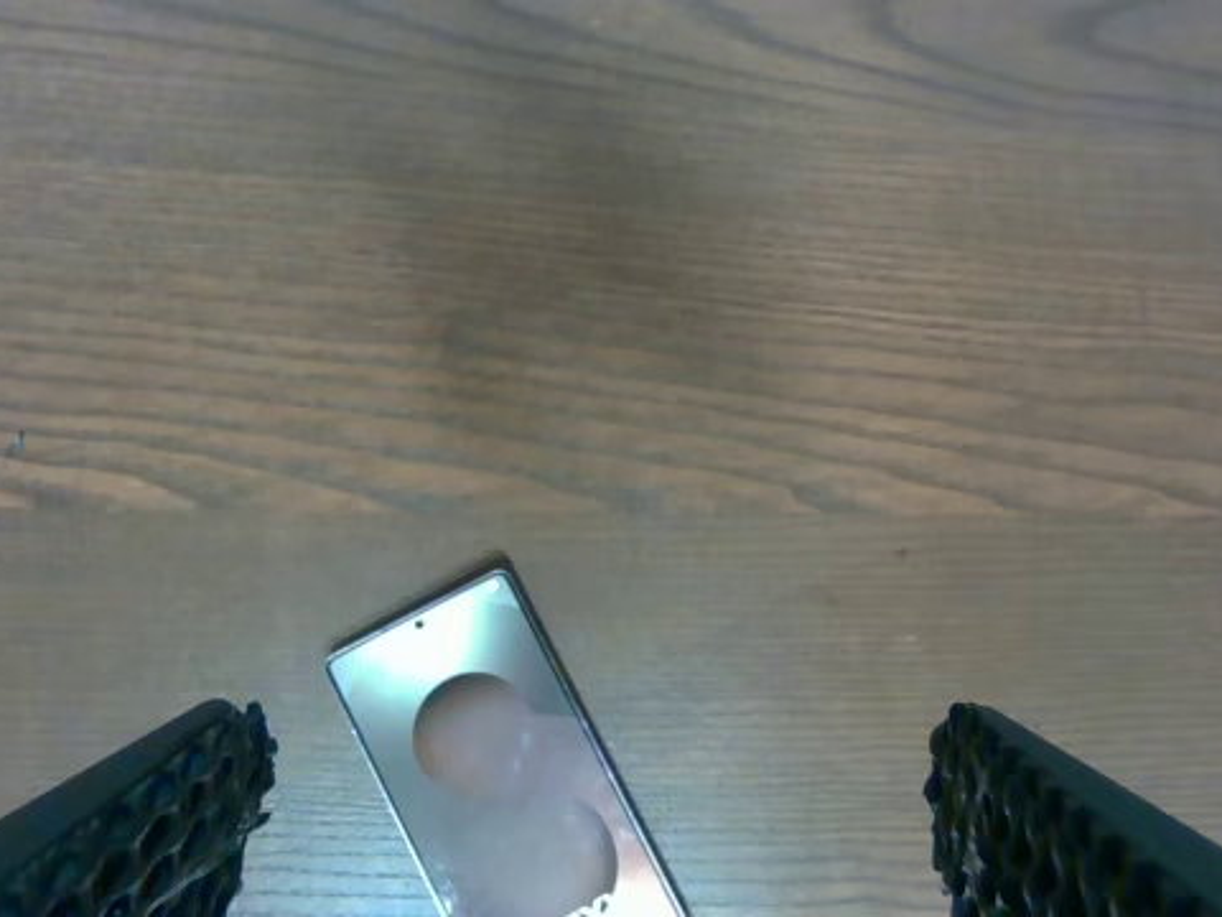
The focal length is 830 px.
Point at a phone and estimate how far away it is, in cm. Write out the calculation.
Location: (507, 801)
Edge pixels: (404, 829), (595, 733)
Apparent span = √((595 - 404)² + (829 - 733)²) = 214 px
True span ≈ 7.9 cm
Depth = focal length · true span / apparent span = 830 · 7.9 / 214 = 30.6 cm
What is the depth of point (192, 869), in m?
0.085
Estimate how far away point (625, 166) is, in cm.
36.7
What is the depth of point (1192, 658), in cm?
36.4
